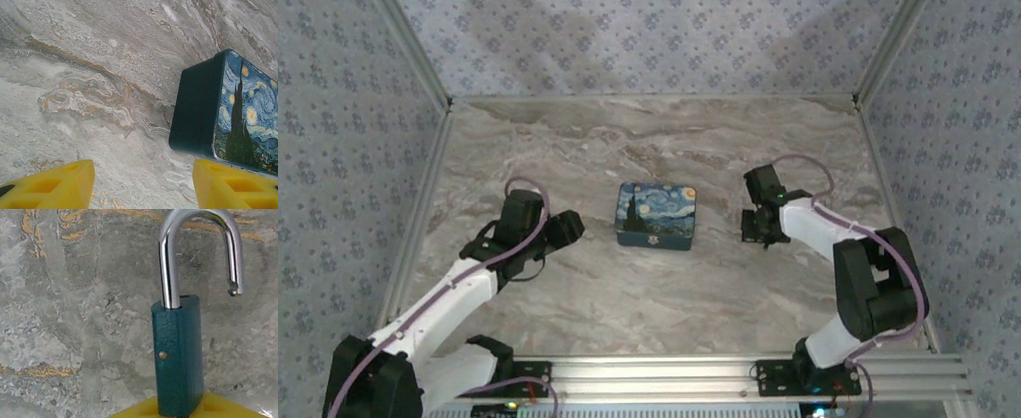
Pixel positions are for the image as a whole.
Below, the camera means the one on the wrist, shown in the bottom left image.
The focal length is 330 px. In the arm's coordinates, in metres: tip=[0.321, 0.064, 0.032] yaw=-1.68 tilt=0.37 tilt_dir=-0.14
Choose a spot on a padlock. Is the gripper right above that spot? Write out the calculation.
Padlock: at (179, 356)
Going straight down, the gripper lands at: (181, 384)
Gap right in the image ~ 0.000 m
Gap up in the image ~ 0.020 m
Image right, in the arm's axes = (cos(yaw), sin(yaw)) = (cos(-1.68), sin(-1.68)) = (-0.109, -0.994)
Image up, in the arm's axes = (-sin(yaw), cos(yaw)) = (0.994, -0.109)
Move = gap right * image right + gap up * image up = 0.000 * (-0.109, -0.994) + 0.020 * (0.994, -0.109) = (0.020, -0.002) m
Goal = tip + move = (0.321, 0.064) + (0.020, -0.002) = (0.341, 0.062) m
Distance to move = sqrt(0.020**2 + (-0.002)**2) = 0.02010 m
Lined up (within 0.02 m)? 0.02010 >= 0.02, so no
